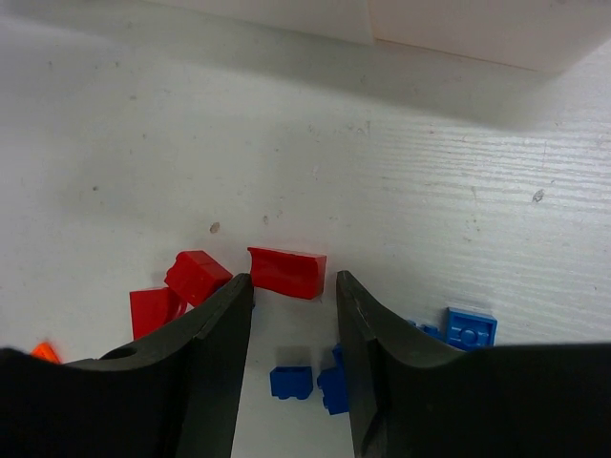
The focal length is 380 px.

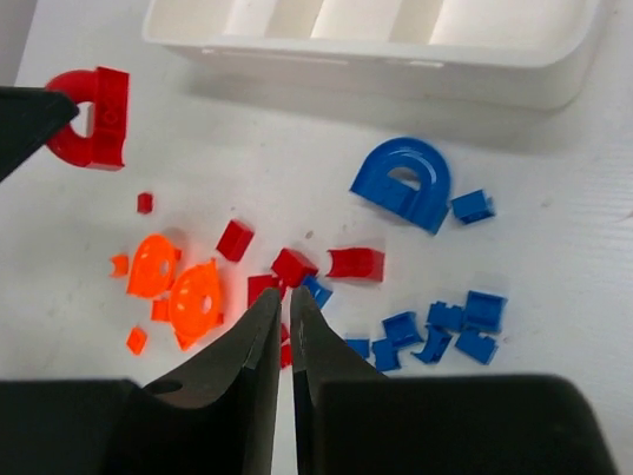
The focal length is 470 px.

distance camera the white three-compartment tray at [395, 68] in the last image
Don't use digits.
two hundred fifteen millimetres
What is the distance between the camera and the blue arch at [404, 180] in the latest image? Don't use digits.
two hundred forty-eight millimetres
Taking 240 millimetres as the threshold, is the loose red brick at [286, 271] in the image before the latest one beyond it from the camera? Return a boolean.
false
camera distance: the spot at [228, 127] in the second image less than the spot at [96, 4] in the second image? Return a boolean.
true
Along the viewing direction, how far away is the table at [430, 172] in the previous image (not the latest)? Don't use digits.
one hundred forty-five millimetres
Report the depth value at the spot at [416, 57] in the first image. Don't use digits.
one hundred forty-six millimetres
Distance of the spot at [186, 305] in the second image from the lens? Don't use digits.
three hundred seven millimetres
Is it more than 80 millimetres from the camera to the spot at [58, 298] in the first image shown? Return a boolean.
true
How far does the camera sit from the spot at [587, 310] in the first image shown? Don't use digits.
one hundred twenty-nine millimetres
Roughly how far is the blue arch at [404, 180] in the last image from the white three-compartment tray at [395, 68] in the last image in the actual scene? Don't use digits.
fifty-nine millimetres
